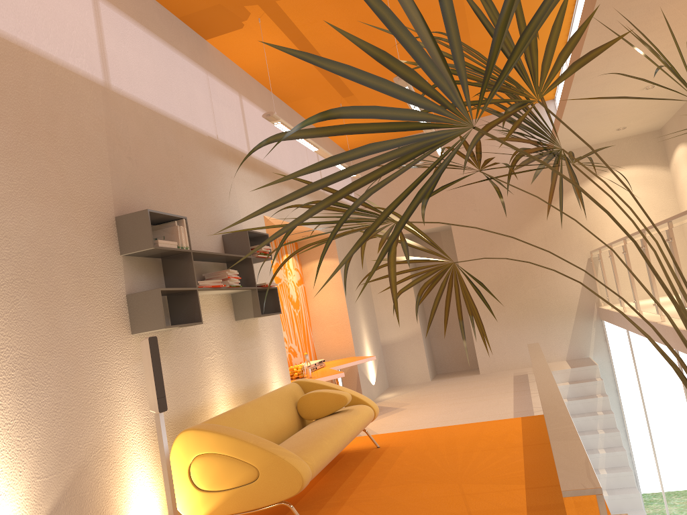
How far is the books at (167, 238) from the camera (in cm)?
422.6
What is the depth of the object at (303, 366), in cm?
744.0
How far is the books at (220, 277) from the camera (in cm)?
490.1
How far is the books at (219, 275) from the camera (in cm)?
489.2
